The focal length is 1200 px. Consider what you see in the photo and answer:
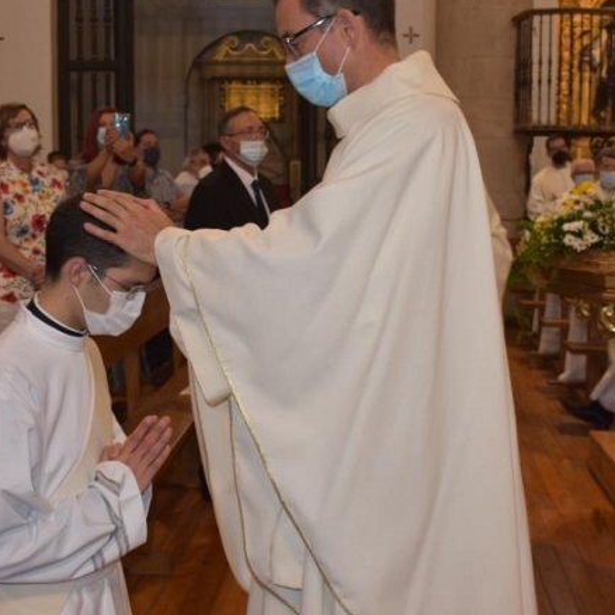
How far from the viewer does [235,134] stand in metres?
5.95

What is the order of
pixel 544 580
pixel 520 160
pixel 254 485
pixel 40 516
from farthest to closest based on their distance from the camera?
1. pixel 520 160
2. pixel 544 580
3. pixel 254 485
4. pixel 40 516

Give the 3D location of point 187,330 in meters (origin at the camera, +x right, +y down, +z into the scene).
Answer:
(-0.27, 0.05, 2.71)

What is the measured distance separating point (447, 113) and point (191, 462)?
410 cm

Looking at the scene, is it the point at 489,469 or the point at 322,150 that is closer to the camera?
the point at 489,469

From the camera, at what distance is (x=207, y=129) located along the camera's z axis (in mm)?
17471

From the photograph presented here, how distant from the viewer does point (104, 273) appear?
2545 millimetres

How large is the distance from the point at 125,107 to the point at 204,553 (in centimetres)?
687

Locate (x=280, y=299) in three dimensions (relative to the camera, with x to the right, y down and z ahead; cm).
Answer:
(-6, -2, 260)

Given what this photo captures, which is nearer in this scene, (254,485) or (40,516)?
(40,516)

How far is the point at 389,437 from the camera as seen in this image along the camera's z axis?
8.49ft

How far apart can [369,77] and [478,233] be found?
1.64 feet

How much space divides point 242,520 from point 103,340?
183 centimetres

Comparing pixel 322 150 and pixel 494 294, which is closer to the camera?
pixel 494 294

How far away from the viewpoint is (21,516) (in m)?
2.28

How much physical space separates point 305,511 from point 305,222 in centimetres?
63

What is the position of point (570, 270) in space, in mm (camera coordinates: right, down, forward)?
(1275, -180, 5781)

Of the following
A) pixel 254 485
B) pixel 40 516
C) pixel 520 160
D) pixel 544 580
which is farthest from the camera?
pixel 520 160

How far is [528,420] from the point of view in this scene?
793 centimetres

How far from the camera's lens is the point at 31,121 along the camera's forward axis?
5729mm

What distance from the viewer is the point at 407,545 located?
2.61 meters

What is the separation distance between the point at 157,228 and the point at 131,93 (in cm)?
902

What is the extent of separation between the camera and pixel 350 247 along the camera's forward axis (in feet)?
8.46
